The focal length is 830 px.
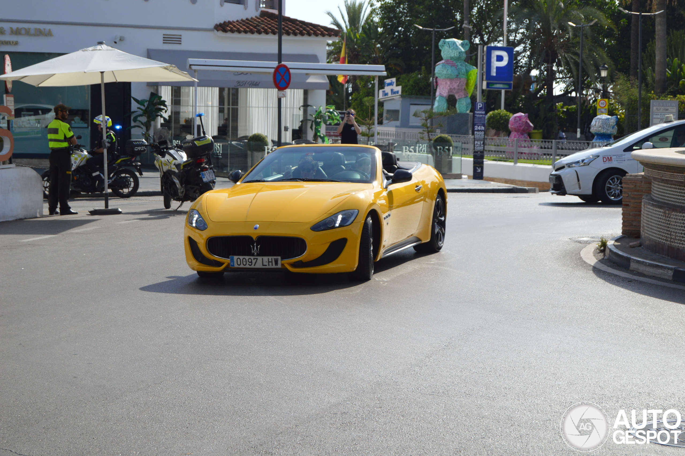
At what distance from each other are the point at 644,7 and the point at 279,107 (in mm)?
46266

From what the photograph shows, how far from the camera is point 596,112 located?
56688 millimetres

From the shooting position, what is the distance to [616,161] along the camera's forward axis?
1741 centimetres

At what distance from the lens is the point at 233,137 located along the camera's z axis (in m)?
30.0

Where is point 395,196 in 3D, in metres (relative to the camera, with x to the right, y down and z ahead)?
(0.58, -0.34, 9.00)

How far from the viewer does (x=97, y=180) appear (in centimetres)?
1762

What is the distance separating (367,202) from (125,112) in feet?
73.2

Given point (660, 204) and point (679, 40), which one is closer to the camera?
point (660, 204)

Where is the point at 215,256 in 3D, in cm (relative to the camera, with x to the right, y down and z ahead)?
(-119, 27, 783)

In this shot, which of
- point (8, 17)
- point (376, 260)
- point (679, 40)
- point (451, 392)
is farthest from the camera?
point (679, 40)

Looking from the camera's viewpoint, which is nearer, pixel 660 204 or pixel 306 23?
pixel 660 204

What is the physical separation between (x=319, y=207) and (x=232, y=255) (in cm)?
93

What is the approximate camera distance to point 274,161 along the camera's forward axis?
9422mm

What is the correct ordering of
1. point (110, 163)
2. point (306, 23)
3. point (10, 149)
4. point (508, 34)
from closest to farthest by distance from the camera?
point (10, 149)
point (110, 163)
point (306, 23)
point (508, 34)

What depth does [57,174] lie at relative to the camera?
1444cm

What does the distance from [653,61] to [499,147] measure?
2870cm

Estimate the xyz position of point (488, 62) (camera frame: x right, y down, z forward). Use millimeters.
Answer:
(7774, -8782, 44156)

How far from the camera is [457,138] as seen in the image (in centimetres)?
3328

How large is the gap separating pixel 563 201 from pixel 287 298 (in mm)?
12865

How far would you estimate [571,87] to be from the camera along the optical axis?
67062 mm

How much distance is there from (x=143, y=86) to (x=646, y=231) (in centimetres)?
2251

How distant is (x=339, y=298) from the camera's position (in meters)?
7.37

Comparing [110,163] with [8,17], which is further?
[8,17]
